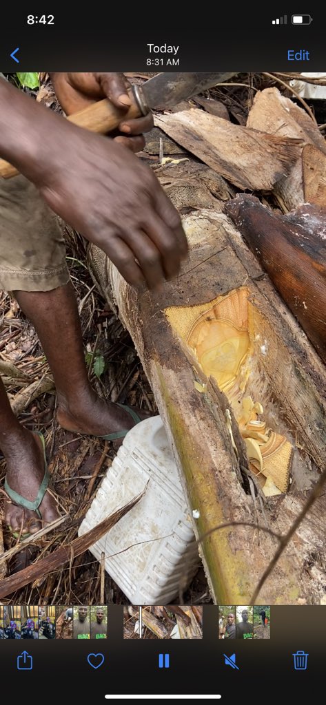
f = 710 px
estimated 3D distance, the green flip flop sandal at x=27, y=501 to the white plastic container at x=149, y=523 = 0.33 metres
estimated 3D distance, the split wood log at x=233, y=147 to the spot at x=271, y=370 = 0.65 metres
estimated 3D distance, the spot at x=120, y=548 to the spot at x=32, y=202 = 0.64 metres
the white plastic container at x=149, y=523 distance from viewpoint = 1.26 metres
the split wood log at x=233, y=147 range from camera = 1.64 metres
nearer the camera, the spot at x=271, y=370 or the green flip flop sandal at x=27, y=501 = The spot at x=271, y=370
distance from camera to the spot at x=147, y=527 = 1.26 metres
